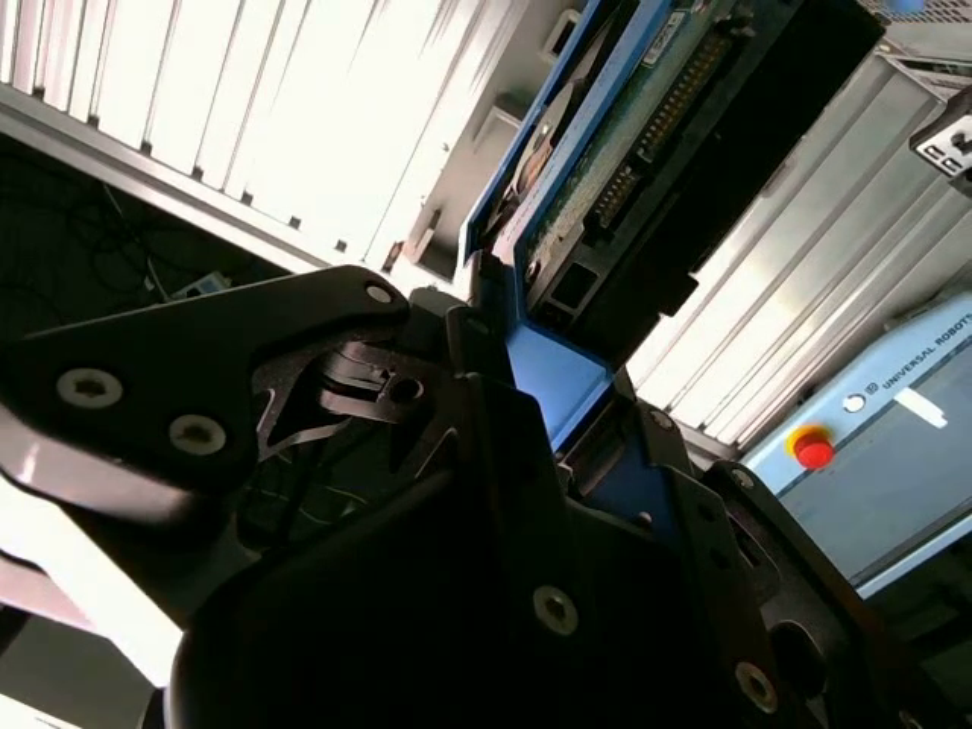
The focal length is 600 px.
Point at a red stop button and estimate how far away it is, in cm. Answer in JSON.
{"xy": [814, 451], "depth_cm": 49.8}
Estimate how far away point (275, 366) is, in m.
0.090
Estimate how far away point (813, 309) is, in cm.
49.2
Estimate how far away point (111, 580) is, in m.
0.065
